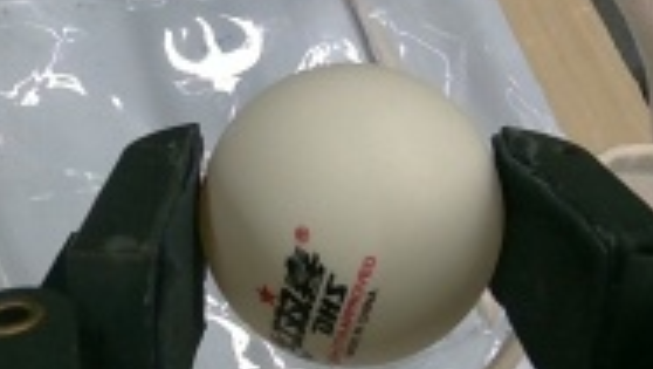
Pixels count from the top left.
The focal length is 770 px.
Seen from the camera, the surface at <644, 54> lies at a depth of 10 in.
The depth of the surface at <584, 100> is 18 in.
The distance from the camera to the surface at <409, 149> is 3 in.
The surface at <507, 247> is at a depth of 4 in.
